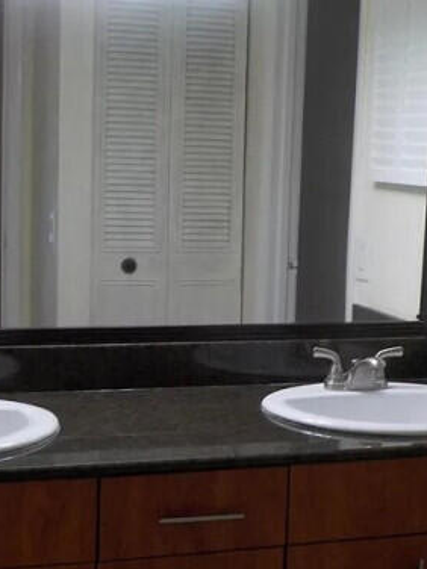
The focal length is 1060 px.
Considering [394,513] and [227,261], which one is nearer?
[394,513]

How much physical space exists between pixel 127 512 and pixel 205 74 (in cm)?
102

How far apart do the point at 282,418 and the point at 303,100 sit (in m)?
0.78

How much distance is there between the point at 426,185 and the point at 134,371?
857mm

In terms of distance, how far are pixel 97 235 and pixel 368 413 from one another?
735 millimetres

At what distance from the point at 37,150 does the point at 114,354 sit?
0.48 metres

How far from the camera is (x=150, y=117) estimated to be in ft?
7.80

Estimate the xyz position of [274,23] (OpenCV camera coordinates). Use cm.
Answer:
(14, -60, 244)

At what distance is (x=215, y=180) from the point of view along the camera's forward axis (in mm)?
2439

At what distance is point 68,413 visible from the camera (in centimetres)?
219

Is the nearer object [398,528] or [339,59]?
[398,528]

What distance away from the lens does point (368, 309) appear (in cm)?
259

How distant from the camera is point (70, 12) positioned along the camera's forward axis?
2.31 meters

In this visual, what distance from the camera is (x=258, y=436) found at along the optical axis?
206 centimetres

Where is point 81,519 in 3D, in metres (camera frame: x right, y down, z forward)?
(-0.23, 0.42, 1.87)

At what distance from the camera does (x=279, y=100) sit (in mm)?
2461

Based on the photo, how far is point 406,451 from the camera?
204cm

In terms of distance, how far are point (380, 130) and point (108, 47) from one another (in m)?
0.70

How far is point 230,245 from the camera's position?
246 centimetres

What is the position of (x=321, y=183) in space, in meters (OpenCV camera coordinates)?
(0.26, -0.24, 2.53)
